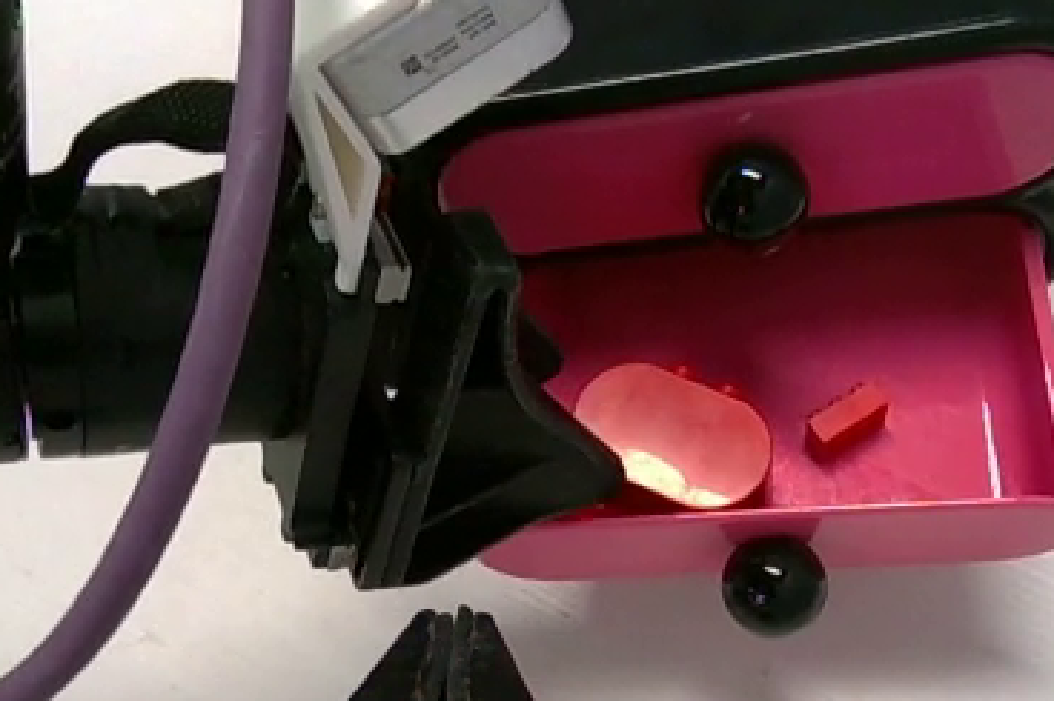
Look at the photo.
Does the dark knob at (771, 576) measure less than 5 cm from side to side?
Yes

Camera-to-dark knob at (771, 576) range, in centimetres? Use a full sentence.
The depth at the dark knob at (771, 576) is 32.1 cm.

